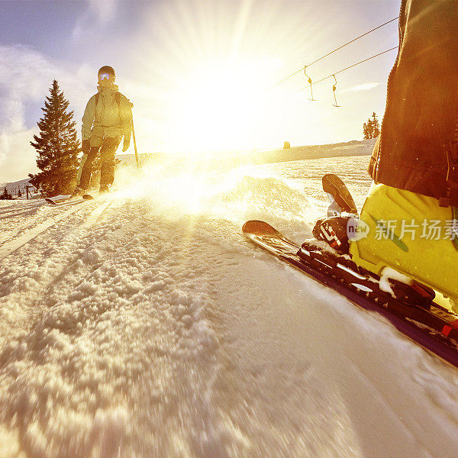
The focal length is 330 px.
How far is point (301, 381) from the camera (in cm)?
173.0
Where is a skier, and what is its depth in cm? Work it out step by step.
Location: (103, 131)
Edge pixels: (85, 192), (114, 70)
Apparent size = √((114 − 85)² + (192 − 70)²) = 125 px
Actual size ≈ 164.6 cm
Distance from the camera = focal length × actual size ÷ apparent size = 330 × 164.6 ÷ 125 = 434.5 cm
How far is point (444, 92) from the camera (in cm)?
182.2
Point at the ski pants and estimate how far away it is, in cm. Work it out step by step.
Location: (104, 162)
Edge pixels: (82, 188), (117, 137)
Apparent size = √((117 − 82)² + (188 − 137)²) = 62 px
Actual size ≈ 84.9 cm
Distance from the camera = focal length × actual size ÷ apparent size = 330 × 84.9 ÷ 62 = 451.9 cm
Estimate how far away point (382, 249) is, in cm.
197.4
